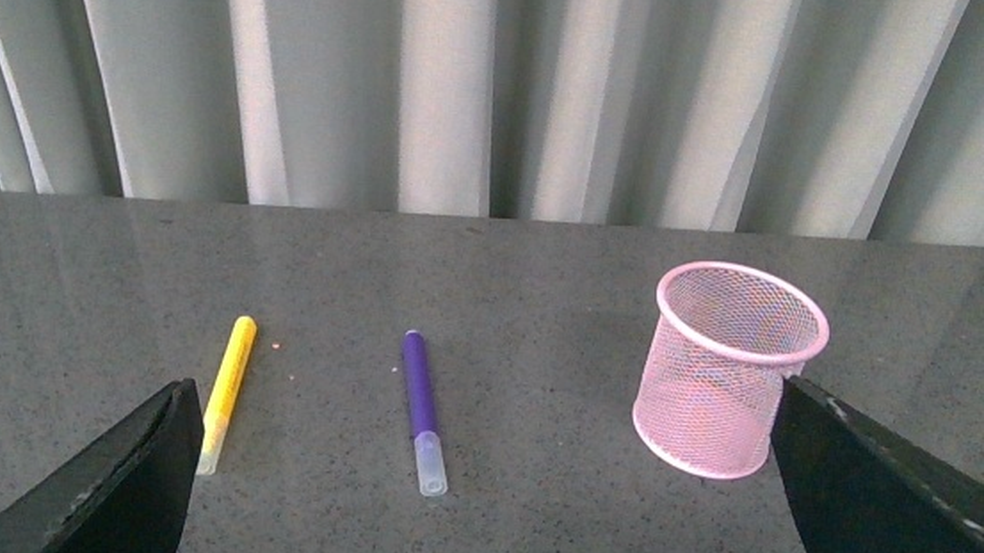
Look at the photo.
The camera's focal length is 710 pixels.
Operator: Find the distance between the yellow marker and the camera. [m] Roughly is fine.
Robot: around 0.43 meters
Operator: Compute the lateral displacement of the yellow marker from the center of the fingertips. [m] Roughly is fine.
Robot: 0.13 meters to the left
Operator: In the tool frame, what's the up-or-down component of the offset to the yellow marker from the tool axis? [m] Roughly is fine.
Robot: 0.22 meters down
